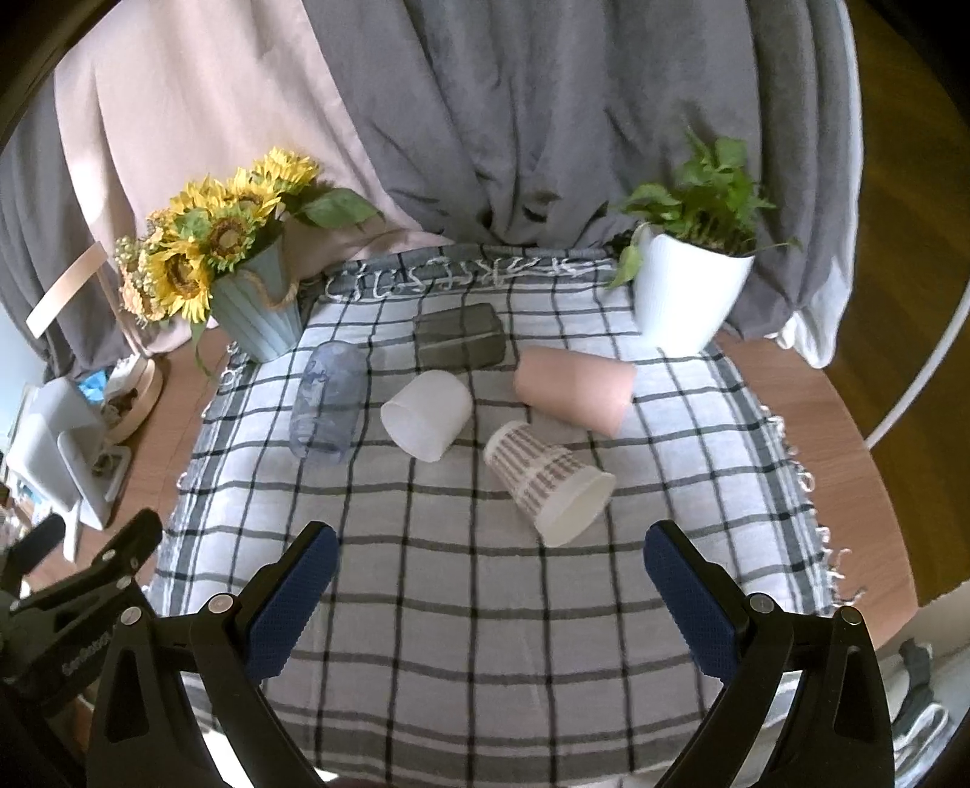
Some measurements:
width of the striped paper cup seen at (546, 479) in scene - 0.058 m
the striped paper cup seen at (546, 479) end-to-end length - 0.109 m
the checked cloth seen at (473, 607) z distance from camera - 0.262 m
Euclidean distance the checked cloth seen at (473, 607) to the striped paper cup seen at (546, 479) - 0.115 m
